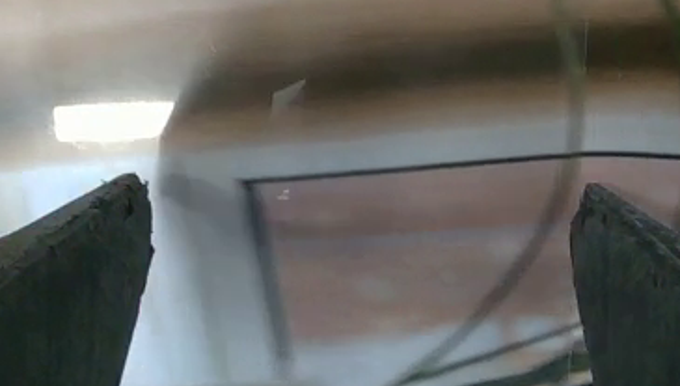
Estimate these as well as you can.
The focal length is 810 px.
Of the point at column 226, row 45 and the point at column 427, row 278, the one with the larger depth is the point at column 427, row 278.
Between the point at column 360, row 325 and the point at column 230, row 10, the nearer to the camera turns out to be the point at column 230, row 10.
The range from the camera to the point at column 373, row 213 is 161 millimetres.
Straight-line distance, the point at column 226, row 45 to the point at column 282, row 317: 62 millimetres.
